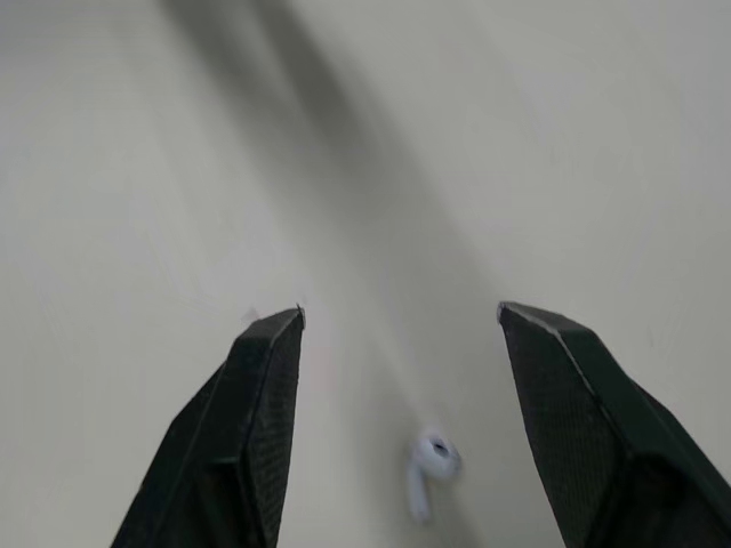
depth order the spot at 559,427 vs the spot at 347,254 - farther	the spot at 347,254
estimated depth of the spot at 234,110	0.21 meters
measured depth of the spot at 251,250	0.19 meters
d(the spot at 251,250, the spot at 383,264)	0.06 meters
the spot at 331,222 distance from viewpoint	0.19 meters
range to the spot at 197,268	0.19 meters
